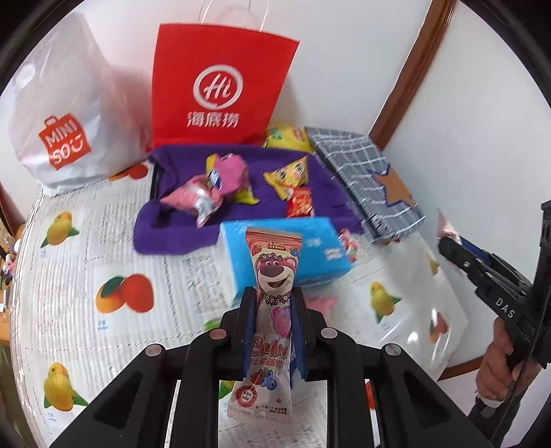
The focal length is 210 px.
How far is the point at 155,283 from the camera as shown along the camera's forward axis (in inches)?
8.93

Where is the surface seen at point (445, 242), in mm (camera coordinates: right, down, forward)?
(163, 2, 149)

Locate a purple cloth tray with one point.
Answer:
(186,223)

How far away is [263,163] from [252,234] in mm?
320

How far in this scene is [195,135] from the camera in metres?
0.345

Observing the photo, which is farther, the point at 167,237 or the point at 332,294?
the point at 332,294

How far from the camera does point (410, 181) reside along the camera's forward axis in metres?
0.581

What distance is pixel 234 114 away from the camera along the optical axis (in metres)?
0.335

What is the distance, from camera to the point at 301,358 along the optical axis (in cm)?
6.8

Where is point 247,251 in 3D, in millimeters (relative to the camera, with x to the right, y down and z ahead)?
(-25, 13, 221)

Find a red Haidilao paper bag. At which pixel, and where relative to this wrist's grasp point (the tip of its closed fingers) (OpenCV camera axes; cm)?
[221, 87], offset (-8.4, -29.1, 15.0)

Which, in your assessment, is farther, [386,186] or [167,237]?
[386,186]

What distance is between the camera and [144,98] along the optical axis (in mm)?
307

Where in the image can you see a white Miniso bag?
(66, 113)

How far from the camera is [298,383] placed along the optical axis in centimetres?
19.7

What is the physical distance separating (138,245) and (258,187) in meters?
0.225

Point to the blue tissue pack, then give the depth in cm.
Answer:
(310, 242), 25.3 cm

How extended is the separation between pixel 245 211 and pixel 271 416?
288 mm

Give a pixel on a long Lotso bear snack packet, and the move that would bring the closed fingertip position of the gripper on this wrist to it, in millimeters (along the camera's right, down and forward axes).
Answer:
(273,275), offset (2, -15, -14)

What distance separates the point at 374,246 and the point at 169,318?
365 millimetres

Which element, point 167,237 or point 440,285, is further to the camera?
point 440,285

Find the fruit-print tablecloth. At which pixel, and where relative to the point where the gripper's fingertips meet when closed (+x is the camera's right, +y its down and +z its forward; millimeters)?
(113, 242), offset (-219, -32, 105)

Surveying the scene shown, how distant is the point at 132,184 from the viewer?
0.995ft
